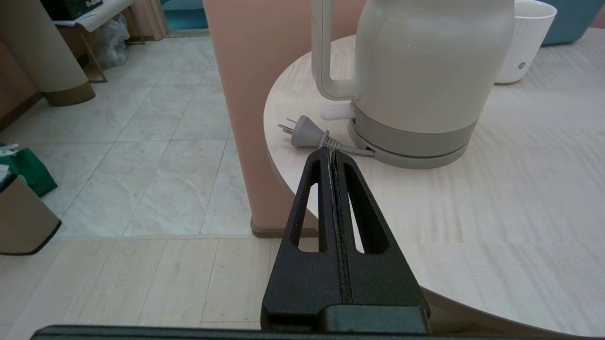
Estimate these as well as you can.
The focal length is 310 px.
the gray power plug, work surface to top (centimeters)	3.3
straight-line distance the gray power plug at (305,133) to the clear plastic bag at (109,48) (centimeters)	234.4
